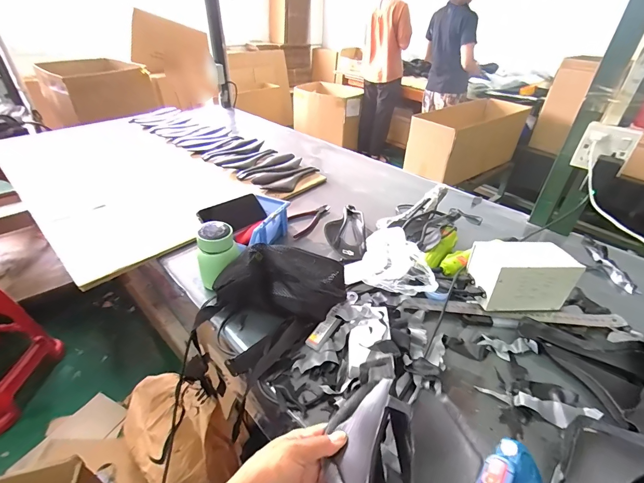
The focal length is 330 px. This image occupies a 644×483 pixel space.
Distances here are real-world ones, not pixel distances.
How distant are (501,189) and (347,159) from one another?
179.1cm

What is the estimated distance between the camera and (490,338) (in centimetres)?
54.2

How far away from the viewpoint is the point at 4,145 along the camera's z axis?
5.016ft

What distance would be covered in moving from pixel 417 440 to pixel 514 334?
342 mm

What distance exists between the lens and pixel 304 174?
1062 mm

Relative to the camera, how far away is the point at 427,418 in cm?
32.5

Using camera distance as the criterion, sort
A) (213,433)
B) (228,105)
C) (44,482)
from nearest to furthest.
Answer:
(44,482), (213,433), (228,105)

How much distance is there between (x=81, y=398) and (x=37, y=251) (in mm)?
1162

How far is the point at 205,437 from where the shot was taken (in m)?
0.886

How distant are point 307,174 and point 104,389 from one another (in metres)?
1.316

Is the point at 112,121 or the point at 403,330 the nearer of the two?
the point at 403,330

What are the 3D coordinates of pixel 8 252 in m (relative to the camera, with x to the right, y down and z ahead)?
(-1.924, 0.065, 1.996)

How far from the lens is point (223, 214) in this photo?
2.509 ft

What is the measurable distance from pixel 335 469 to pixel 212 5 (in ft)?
6.923

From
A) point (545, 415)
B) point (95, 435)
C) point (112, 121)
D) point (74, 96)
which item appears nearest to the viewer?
point (545, 415)

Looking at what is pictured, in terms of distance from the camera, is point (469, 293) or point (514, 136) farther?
point (514, 136)

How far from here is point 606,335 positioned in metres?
0.568

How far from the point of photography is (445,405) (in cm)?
34.0

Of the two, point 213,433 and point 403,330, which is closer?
point 403,330

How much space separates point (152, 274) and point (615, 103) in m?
1.724

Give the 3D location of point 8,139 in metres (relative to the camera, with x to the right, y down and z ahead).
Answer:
(-1.435, -0.464, 1.487)

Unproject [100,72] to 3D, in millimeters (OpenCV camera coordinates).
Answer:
(-1504, -1145, 2208)

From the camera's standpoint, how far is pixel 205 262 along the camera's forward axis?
60.2 cm
